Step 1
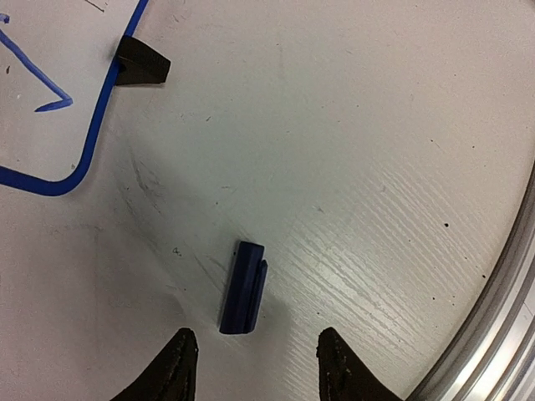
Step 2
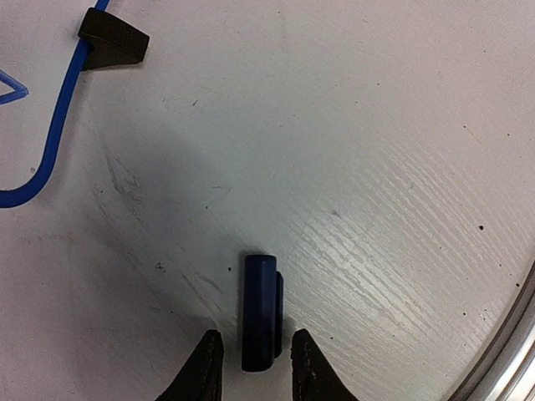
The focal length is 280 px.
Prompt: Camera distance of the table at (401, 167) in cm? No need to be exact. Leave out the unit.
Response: 11

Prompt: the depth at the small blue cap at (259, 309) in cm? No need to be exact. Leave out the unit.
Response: 9

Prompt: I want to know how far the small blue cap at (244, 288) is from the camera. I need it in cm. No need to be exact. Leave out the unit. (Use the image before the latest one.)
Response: 12

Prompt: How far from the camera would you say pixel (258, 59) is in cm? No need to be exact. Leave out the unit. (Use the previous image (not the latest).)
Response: 14

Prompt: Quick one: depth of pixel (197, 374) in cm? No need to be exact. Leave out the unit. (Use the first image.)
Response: 11

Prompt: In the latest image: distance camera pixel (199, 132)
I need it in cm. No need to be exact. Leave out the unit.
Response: 11

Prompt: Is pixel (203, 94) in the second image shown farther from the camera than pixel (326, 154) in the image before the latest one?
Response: no

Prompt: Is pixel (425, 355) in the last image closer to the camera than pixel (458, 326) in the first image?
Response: yes

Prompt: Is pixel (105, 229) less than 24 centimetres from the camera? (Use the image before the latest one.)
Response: yes

